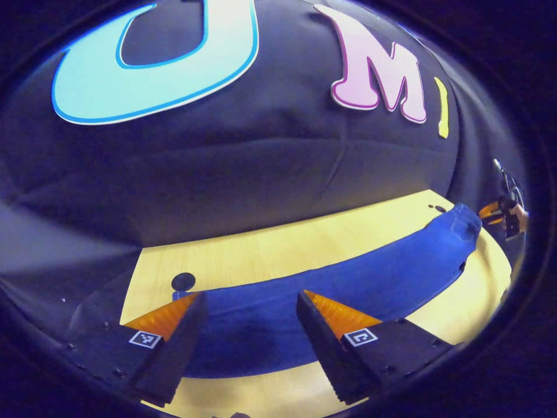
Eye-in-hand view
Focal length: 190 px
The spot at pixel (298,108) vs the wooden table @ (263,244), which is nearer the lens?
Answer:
spot at pixel (298,108)
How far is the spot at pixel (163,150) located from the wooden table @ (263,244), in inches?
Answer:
12.2
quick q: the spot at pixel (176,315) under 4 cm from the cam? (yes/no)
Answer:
No
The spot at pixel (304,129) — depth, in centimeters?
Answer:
26.9
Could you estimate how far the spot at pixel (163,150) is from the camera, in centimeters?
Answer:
21.4
